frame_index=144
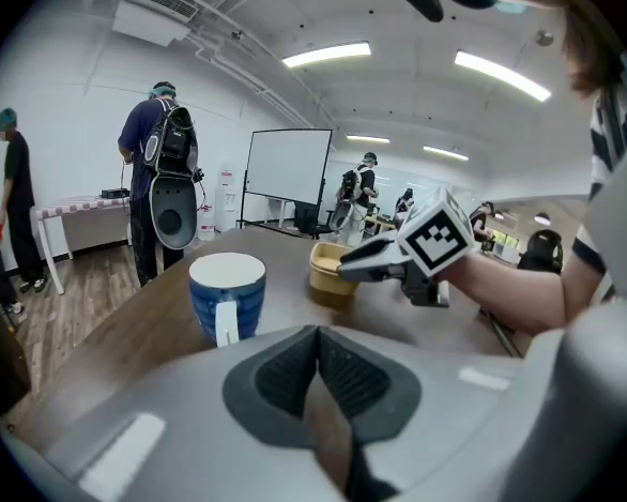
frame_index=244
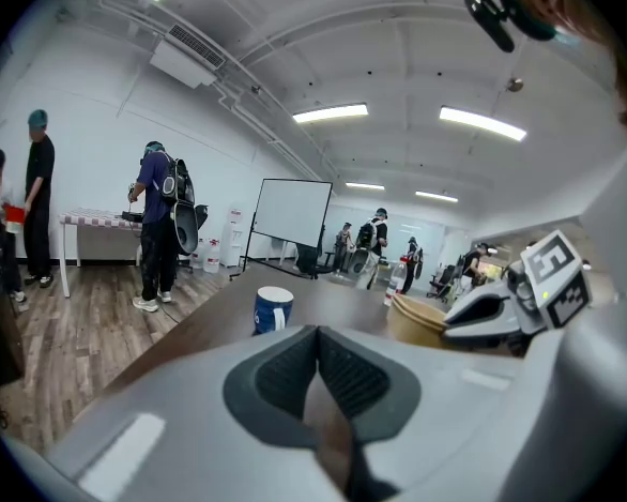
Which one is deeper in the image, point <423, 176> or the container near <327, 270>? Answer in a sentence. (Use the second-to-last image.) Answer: My answer is point <423, 176>.
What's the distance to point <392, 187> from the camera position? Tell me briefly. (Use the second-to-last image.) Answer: Roughly 4.96 meters from the viewpoint.
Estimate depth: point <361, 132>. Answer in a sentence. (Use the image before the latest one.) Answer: The camera is 4.86 meters from point <361, 132>.
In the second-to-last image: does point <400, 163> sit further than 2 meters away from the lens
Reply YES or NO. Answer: YES
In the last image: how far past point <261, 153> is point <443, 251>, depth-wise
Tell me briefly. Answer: 1.28 meters more distance.
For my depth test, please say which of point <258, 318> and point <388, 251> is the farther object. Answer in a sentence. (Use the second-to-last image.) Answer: Point <388, 251> is further.
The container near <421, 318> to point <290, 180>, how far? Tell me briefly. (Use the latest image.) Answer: About 2.55 meters apart.
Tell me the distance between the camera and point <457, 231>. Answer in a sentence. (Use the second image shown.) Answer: I'd say 4.65 meters.
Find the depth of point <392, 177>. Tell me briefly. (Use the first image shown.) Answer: Looks like 4.88 meters.
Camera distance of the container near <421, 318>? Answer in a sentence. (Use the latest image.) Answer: Its depth is about 0.19 meters.
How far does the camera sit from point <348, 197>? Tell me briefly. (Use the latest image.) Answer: 6.05 meters or so.
